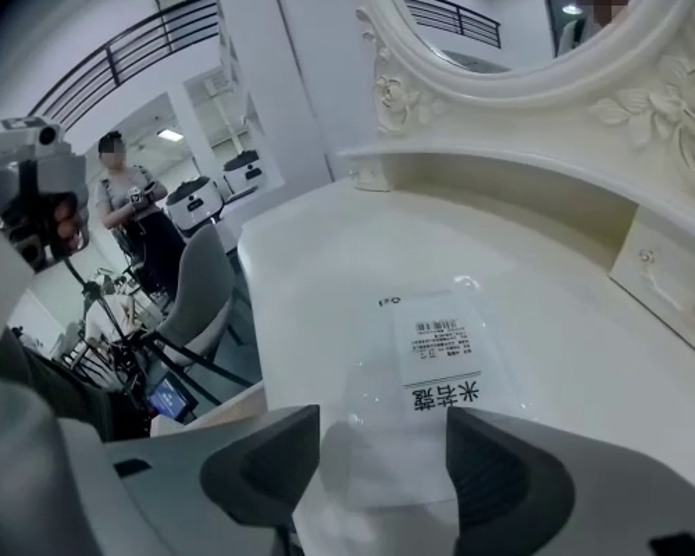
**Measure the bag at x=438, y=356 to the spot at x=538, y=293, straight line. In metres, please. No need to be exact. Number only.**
0.10

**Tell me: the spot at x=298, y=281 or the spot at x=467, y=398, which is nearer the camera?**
spot at x=467, y=398

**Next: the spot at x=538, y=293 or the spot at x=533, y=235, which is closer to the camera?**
spot at x=538, y=293

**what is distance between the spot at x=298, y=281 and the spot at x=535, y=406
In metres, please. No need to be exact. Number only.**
0.24

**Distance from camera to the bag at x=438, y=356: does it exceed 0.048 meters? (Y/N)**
Y

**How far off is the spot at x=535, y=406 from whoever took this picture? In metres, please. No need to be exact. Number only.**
0.07

